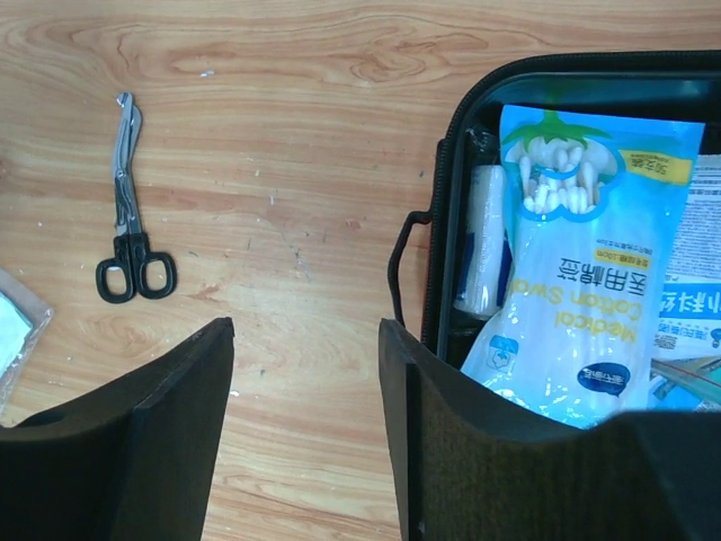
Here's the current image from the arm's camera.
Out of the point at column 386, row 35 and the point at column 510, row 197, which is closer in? the point at column 510, row 197
